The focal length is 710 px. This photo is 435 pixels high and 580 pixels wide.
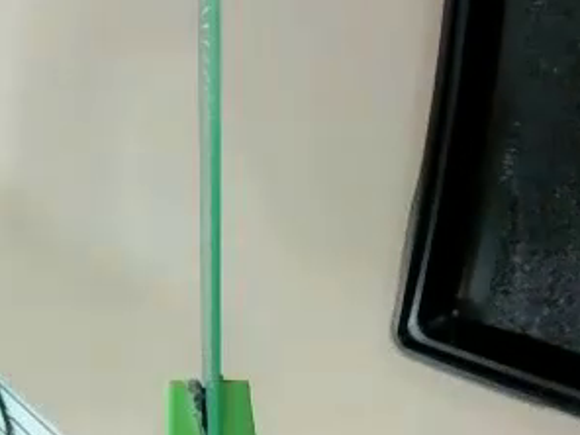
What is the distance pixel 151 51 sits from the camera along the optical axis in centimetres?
38.0

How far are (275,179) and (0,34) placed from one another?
11.03 inches

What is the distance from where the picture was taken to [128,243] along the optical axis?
399mm

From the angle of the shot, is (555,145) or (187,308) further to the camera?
(187,308)

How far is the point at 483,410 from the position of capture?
0.888 feet

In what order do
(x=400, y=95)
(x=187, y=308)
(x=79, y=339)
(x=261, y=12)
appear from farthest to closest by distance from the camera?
(x=79, y=339)
(x=187, y=308)
(x=261, y=12)
(x=400, y=95)

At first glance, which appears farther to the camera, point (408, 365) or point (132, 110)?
point (132, 110)

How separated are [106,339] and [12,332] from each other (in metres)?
0.11

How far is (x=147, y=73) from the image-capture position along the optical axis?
15.05 inches

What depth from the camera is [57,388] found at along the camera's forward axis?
0.45 meters

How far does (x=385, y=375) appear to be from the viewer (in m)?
0.30

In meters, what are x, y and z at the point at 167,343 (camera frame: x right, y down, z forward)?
(-0.067, 0.070, 0.382)

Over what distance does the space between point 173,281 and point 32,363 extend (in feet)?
0.55

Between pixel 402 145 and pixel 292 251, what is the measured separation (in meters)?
0.07

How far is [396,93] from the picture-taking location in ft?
0.95

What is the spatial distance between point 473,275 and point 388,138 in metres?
0.07

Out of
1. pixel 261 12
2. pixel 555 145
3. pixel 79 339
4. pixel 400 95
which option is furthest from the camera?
pixel 79 339

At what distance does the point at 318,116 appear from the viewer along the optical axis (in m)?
0.31

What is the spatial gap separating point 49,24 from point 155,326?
0.704ft

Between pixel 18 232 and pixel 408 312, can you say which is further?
pixel 18 232

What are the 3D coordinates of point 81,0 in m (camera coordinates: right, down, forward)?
(-0.128, -0.137, 0.417)

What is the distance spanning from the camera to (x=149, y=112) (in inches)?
15.04

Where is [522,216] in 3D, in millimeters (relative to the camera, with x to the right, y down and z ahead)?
(86, -1, 254)
